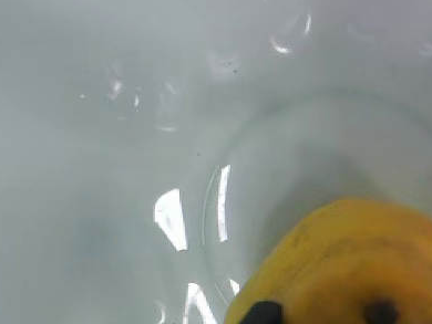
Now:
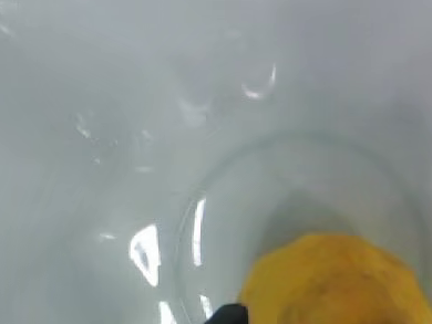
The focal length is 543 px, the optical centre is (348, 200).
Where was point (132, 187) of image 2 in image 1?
[155, 147]
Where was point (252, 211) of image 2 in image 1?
[281, 175]
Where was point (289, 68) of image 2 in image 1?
[322, 17]
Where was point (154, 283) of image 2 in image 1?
[179, 247]
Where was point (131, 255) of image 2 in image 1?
[155, 218]
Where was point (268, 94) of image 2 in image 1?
[299, 47]
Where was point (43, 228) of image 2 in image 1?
[62, 188]
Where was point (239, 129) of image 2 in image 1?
[268, 86]
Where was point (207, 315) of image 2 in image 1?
[235, 283]
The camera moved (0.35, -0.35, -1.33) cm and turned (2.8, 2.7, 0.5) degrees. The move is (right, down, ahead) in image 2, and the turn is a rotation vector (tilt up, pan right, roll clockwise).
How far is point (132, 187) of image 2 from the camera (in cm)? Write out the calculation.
Same point in image 1: (155, 147)
Lens distortion: small
Without the rotation = (155, 147) rotated by (-2.8, -2.7, -0.5) degrees = (126, 175)
Shift in y = 175 - 187 = -12 px
Pixels from centre = 175 - 200 = -25 px
Depth = (focal length * move down - pixels from centre * move ahead) / shift = (543 * (-0.35) - (-25) * (-1.33)) / (-12) = (-190.05 - 33.25) / (-12) = -223.3 / (-12) = 18.6 cm
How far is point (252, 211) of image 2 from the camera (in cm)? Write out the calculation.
Same point in image 1: (281, 175)
Lens distortion: small
Without the rotation = (281, 175) rotated by (-2.8, -2.7, -0.5) degrees = (255, 202)
Shift in y = 202 - 211 = -9 px, too small to triangulate
Estimated depth ≈ 19.5 cm
